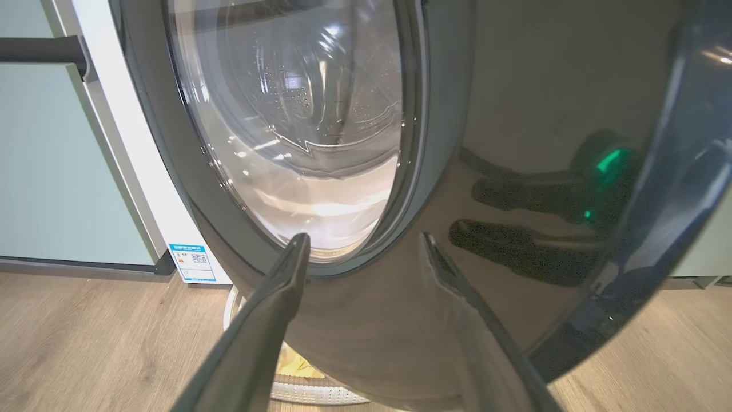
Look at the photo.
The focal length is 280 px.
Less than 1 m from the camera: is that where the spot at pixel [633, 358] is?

Yes

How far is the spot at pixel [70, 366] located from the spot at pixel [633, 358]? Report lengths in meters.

That's roughly 1.139 m.

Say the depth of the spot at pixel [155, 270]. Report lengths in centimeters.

The camera is 62.6 cm from the spot at pixel [155, 270].

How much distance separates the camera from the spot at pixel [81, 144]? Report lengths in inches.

About 15.5 in from the camera.

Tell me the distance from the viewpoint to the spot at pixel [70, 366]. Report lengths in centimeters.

Maybe 47.7 cm.

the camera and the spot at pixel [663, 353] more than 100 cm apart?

No

